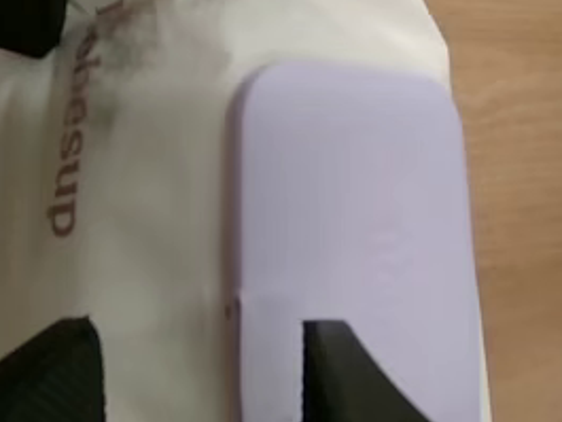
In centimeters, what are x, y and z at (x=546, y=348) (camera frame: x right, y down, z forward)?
(10.6, 5.4, 33.3)

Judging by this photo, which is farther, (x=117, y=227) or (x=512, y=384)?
(x=512, y=384)

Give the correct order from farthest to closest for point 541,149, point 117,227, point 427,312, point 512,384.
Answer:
point 541,149
point 512,384
point 427,312
point 117,227

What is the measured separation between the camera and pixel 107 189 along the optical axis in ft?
0.49

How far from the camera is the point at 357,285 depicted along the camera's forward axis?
0.17 meters

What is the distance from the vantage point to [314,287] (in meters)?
0.16

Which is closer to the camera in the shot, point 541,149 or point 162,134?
point 162,134

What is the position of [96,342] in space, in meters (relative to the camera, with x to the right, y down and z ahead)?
(-0.026, 0.019, 0.121)

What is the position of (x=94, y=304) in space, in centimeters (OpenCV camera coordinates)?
(-3.3, 1.6, 14.9)

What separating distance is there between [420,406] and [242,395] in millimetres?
46

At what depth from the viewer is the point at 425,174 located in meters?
0.19

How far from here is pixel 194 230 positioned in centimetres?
15.0

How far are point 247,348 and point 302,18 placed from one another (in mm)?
68

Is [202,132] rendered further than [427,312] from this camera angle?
No

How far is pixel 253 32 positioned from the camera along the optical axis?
157mm

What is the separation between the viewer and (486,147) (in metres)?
0.32

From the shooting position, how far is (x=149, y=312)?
0.15m

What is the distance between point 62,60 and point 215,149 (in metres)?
0.04

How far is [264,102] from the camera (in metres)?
0.15

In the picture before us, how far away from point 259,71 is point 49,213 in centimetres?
4.8

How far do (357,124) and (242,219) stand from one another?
38 mm

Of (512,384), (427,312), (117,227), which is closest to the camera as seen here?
(117,227)
